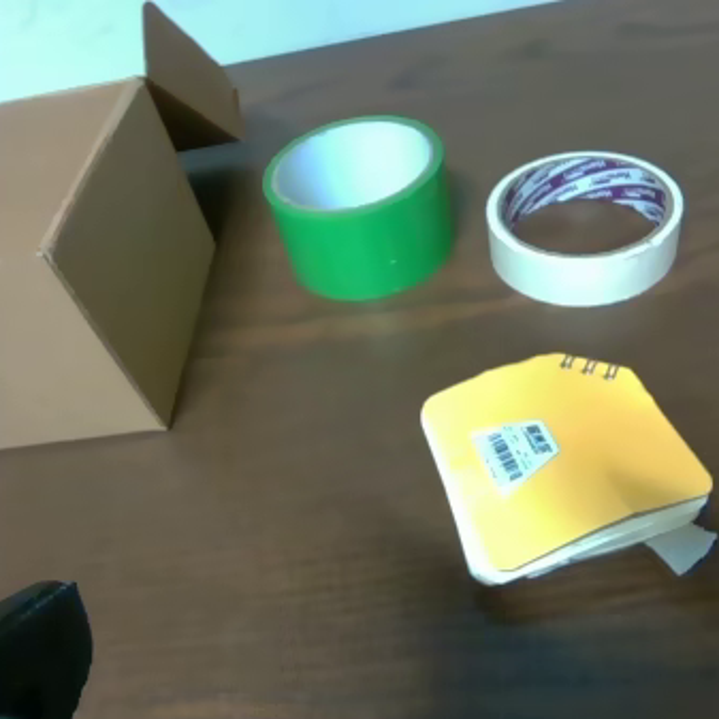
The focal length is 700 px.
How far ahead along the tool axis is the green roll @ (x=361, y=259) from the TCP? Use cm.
Estimated 23.9 centimetres.
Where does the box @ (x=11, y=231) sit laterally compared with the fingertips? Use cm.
Around 21.5 centimetres left.
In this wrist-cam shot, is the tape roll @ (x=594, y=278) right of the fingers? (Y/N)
Y
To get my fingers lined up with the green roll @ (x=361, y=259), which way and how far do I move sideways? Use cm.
Probably 2.4 centimetres left.
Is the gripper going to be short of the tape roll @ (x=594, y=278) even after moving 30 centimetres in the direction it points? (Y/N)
N
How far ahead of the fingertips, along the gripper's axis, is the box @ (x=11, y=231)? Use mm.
294 millimetres ahead.
